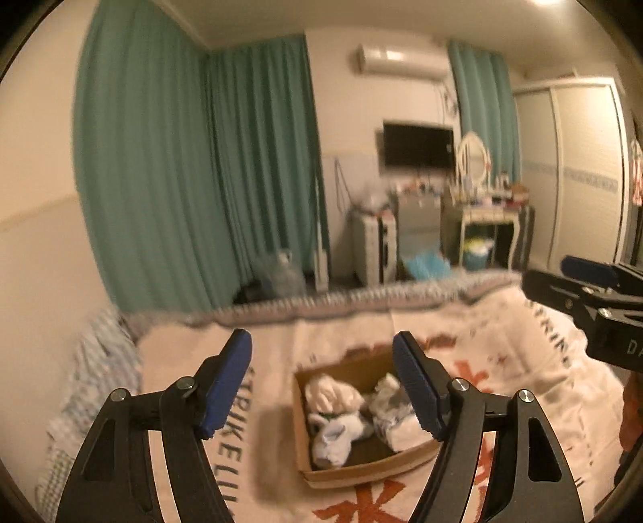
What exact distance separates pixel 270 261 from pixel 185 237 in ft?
2.500

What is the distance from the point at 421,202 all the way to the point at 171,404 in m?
2.011

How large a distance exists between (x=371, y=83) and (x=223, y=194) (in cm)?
167.6

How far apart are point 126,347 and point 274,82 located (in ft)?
7.346

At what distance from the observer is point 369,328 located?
1.959 ft

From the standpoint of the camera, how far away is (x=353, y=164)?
201.1 centimetres

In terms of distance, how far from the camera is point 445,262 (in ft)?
5.413

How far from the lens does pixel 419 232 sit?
1.865 m

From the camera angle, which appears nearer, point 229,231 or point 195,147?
point 195,147

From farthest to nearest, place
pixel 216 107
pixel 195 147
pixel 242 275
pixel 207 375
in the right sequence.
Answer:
pixel 242 275 → pixel 216 107 → pixel 195 147 → pixel 207 375

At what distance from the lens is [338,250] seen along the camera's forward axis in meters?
2.301

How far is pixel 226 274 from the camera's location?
6.574 feet

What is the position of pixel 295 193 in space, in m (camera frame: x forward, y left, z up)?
(2.152, 0.205, 0.693)

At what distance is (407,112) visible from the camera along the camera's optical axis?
180.3 cm

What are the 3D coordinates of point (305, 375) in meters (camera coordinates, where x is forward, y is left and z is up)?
(0.393, 0.022, -0.176)

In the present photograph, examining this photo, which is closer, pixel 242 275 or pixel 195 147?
pixel 195 147

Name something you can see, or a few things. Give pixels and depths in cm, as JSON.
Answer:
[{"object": "dresser", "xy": [488, 215], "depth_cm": 176.5}, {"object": "cream blanket", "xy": [273, 346], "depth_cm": 57.3}, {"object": "cardboard box", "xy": [370, 469], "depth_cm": 23.6}, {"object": "bed", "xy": [281, 308], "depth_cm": 70.2}, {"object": "TV", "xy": [418, 146], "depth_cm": 188.3}]

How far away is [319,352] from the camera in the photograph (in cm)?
55.1
